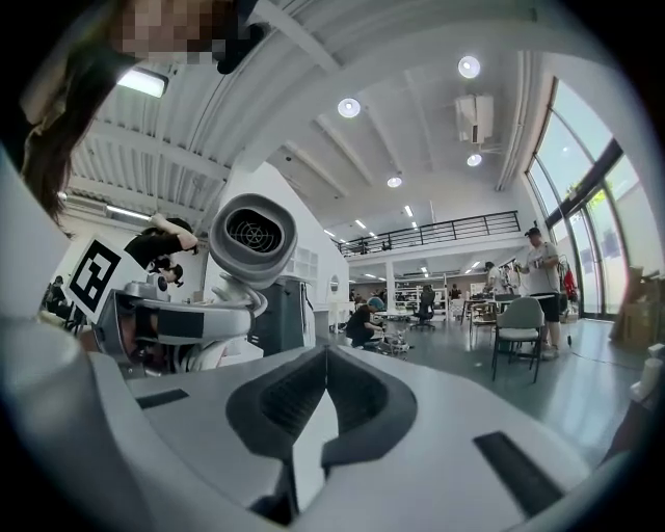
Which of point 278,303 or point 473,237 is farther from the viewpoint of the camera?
point 473,237

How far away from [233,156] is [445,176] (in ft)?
23.303

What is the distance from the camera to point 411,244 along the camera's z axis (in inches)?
237.50

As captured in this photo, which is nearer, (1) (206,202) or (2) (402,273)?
(1) (206,202)

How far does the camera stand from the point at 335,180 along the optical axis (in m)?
6.064

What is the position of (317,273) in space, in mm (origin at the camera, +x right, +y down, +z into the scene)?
(-288, 122, 3462)

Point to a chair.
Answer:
(521, 322)

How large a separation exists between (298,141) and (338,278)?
185.44 inches

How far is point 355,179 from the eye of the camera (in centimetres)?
610.2

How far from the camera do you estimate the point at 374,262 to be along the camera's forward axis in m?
6.166

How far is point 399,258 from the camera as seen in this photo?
18.314 feet

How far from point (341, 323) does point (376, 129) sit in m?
5.735

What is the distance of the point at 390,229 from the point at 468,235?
15.578 feet

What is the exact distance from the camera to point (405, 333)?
10.907 ft

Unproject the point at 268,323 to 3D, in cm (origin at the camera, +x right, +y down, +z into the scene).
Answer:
(-55.9, 50.1, 131.8)

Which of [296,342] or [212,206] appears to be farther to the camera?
[212,206]

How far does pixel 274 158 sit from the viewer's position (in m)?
4.741

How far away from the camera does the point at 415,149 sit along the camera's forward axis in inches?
167.23
